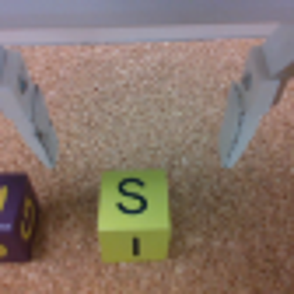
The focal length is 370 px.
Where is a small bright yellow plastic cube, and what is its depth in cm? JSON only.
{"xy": [134, 218], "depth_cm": 17.4}
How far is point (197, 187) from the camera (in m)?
0.227
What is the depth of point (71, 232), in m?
0.207
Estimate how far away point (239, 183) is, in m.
0.229
